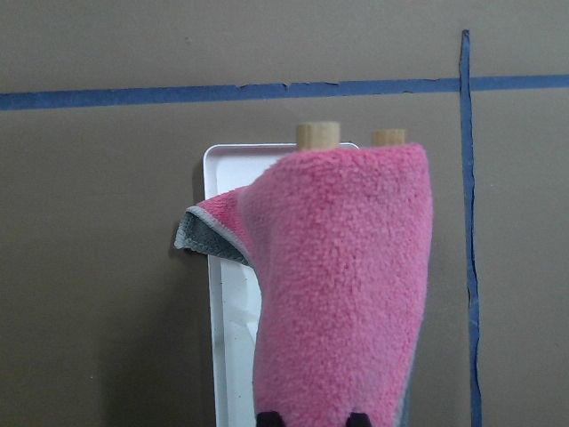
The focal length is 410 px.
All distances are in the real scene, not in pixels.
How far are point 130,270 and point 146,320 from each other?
34mm

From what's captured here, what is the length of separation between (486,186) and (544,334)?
13.6cm

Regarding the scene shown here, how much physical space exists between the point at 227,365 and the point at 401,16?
269mm

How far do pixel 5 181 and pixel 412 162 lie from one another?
0.232 metres

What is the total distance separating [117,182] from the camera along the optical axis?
0.256 meters

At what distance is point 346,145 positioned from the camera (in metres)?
0.287

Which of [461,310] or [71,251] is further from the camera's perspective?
[461,310]

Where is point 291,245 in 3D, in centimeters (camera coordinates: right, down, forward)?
(0.2, 1.0, 14.0)

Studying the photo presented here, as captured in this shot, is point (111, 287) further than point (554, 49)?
No

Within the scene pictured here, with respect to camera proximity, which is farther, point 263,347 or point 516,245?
point 516,245

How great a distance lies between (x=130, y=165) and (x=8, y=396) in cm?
16.0

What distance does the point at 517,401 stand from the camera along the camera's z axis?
338 mm

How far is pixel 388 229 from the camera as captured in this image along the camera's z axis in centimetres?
13.8

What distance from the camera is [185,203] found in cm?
26.7

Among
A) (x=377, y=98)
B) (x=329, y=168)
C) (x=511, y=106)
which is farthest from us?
(x=511, y=106)

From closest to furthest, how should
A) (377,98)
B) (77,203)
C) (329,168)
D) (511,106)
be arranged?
(329,168)
(77,203)
(377,98)
(511,106)

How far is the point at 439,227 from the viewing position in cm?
30.9

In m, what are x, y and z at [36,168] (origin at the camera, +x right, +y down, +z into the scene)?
(-0.148, -0.028, 0.246)

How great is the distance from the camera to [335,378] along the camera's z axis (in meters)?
0.135

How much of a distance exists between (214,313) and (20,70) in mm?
187

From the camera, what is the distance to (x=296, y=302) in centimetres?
14.0

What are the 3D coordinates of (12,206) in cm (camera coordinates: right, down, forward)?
(-16.1, -0.5, 24.4)

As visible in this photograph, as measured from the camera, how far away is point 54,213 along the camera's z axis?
0.250m
